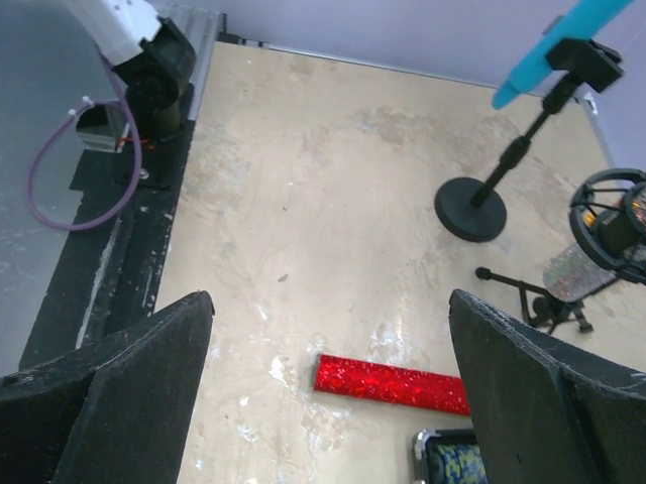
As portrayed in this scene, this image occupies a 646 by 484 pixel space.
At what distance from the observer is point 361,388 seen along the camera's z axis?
0.45 metres

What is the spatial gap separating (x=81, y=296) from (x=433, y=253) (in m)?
0.43

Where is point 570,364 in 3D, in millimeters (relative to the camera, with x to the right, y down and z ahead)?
(48, 24, 84)

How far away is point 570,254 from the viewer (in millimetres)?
359

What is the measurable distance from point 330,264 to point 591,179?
0.32 metres

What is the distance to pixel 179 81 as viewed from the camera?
0.51 meters

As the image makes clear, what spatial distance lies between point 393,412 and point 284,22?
0.67 meters

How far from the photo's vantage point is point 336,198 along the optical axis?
0.61 metres

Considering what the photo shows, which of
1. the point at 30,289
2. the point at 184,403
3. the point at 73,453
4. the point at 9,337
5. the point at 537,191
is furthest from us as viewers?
the point at 537,191

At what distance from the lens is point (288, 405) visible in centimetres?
46.0

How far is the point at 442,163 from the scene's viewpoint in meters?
0.69

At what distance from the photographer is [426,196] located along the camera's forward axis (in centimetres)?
64.6

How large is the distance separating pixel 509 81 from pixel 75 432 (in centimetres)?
49.0

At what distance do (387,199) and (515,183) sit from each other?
229mm

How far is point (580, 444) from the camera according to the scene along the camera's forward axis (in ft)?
0.23

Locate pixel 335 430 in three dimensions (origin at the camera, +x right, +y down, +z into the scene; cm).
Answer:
(1.3, 19.7, 45.5)

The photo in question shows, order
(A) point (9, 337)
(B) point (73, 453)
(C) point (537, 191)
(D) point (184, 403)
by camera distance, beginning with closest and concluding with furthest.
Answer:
1. (B) point (73, 453)
2. (D) point (184, 403)
3. (A) point (9, 337)
4. (C) point (537, 191)

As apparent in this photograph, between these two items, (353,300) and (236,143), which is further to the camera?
(236,143)

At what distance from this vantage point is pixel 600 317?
58.8cm

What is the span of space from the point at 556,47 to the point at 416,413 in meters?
0.40

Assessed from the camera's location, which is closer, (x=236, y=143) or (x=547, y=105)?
(x=547, y=105)

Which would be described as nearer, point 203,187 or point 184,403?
point 184,403

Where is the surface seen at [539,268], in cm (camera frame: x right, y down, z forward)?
(30.8, 3.8, 61.3)
